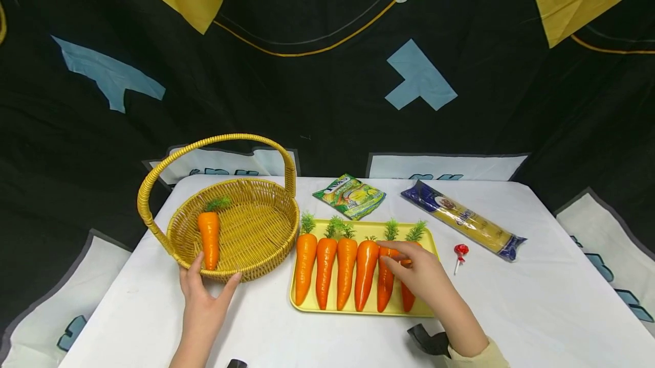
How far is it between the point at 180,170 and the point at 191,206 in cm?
19.6

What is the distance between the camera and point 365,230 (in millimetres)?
546

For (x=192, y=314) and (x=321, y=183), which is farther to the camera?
(x=321, y=183)

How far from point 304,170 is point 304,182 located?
0.145 ft

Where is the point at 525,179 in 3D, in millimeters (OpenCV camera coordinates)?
(547, -13, 714)

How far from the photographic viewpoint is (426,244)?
55.8 centimetres

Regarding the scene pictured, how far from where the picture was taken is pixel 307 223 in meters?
0.56

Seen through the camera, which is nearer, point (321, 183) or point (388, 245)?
point (388, 245)

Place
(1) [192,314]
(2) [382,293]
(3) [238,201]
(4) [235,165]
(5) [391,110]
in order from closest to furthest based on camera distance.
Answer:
(1) [192,314] → (2) [382,293] → (5) [391,110] → (3) [238,201] → (4) [235,165]

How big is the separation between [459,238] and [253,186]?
1.640ft

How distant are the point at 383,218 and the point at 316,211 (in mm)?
167

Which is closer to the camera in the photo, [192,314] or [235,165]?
[192,314]

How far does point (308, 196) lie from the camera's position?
670 millimetres

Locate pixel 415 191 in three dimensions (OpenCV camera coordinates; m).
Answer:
(0.215, 0.024, 0.658)

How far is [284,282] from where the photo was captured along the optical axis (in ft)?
1.60

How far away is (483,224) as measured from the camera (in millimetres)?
582

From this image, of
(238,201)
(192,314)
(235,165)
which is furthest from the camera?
(235,165)

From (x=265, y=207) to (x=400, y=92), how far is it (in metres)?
0.42

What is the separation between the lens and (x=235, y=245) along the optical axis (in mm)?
532

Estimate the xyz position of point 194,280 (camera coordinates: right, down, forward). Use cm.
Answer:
(-22.1, 17.2, 39.3)

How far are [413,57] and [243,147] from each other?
1.407 ft

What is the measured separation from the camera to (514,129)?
1.881 ft

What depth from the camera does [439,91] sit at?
1.644 feet
